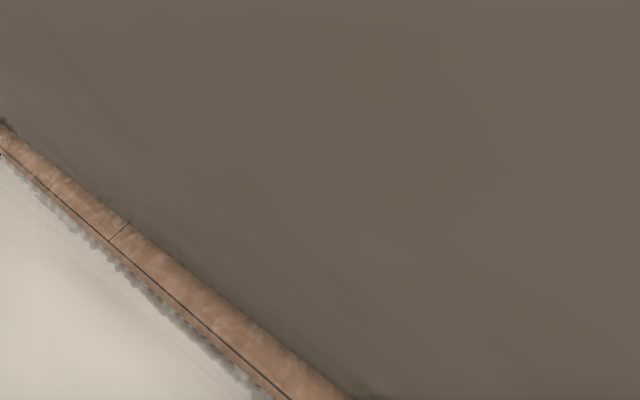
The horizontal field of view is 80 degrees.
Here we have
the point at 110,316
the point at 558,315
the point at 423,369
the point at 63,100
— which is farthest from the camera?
the point at 63,100

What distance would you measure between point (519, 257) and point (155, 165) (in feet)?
1.100

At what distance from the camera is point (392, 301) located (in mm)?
231

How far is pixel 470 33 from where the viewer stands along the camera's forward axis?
0.082m

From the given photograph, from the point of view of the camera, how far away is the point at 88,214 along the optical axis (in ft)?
4.374

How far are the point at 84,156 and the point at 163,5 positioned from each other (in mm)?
636

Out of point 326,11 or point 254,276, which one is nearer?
point 326,11

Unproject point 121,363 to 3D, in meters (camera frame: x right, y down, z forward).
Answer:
(-0.059, 0.049, 0.114)

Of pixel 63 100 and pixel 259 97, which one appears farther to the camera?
pixel 63 100

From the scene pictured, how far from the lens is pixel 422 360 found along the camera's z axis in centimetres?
28.1

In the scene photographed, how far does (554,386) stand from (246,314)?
2.753ft

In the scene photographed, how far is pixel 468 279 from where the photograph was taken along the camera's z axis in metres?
0.157

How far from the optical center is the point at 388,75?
10.5 cm

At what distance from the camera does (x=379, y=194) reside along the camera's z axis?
152mm

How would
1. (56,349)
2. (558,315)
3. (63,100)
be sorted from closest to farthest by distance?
1. (56,349)
2. (558,315)
3. (63,100)

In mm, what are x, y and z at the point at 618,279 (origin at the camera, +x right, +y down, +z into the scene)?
(82, 22, 106)

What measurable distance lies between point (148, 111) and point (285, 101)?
0.157 m

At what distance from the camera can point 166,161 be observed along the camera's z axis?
0.331 meters

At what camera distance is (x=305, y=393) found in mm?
845

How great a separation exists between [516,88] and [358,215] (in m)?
0.101

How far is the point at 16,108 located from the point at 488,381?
1.003 m

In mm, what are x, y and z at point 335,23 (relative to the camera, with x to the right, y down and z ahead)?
(4, -47, 103)

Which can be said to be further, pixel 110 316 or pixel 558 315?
pixel 110 316
